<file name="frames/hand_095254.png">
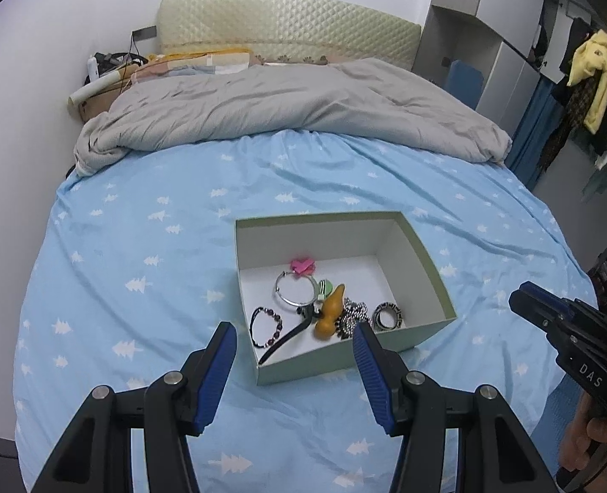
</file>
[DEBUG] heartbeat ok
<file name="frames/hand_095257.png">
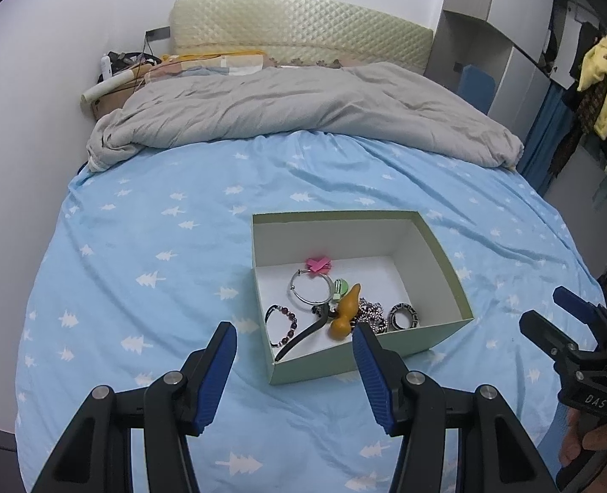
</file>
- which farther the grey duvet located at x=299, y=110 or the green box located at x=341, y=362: the grey duvet
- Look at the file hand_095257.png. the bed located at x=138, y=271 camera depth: 35 cm
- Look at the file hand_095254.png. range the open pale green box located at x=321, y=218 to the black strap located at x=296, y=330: 15 cm
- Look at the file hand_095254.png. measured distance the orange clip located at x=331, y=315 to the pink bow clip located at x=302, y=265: 9 cm
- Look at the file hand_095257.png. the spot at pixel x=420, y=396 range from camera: 7 cm
